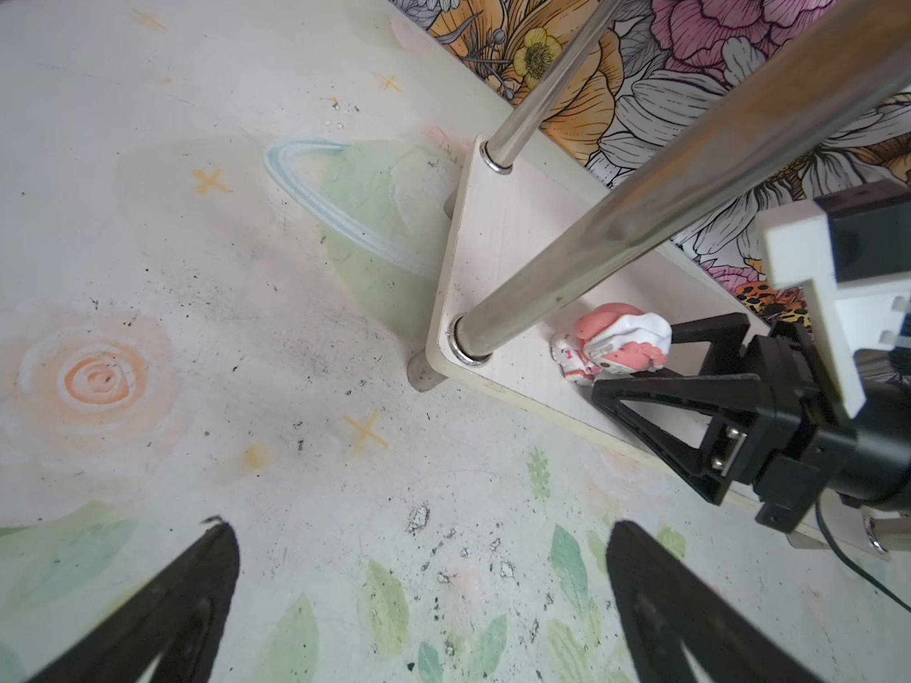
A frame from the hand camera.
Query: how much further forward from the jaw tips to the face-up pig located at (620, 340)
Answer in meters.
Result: 0.118 m
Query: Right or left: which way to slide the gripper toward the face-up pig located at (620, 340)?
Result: right
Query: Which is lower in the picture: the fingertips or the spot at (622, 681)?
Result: the spot at (622, 681)
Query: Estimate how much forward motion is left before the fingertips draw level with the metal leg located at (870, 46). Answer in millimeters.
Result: 37 mm
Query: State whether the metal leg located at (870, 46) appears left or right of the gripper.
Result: right
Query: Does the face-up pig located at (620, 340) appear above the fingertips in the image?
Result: yes
